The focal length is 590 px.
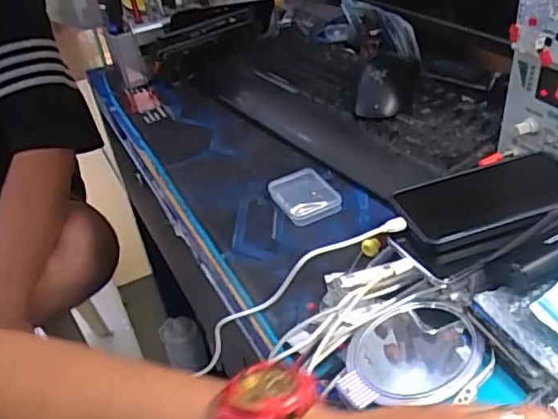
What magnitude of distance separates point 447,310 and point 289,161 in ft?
0.917

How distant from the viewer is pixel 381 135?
25.30 inches

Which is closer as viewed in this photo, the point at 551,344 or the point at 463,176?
the point at 551,344

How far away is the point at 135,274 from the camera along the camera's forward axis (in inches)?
51.32

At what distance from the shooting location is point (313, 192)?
61.8 cm

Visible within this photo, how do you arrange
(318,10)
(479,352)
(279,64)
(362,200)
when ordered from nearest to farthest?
(479,352), (362,200), (279,64), (318,10)

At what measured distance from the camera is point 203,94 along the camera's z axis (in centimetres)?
87.5

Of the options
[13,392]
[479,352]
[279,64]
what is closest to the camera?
[13,392]

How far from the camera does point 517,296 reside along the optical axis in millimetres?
420

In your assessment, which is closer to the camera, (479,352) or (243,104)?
(479,352)

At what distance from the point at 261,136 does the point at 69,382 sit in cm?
43.4

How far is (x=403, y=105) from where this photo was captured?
679 mm

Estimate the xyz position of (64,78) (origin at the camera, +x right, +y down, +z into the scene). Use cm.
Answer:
(-34.1, -20.8, 95.2)

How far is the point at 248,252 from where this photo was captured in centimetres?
56.8

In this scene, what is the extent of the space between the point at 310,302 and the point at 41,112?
0.633 meters

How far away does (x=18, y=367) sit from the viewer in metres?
0.356

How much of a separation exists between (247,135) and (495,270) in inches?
14.53

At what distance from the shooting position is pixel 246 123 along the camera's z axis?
75.8cm

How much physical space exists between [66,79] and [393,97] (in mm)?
552

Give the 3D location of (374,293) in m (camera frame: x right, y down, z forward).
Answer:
(0.077, 0.068, 0.473)

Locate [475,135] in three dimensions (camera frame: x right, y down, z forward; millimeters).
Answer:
(209, -79, 618)

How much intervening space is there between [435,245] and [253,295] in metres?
0.166

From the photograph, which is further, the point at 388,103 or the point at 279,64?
the point at 279,64
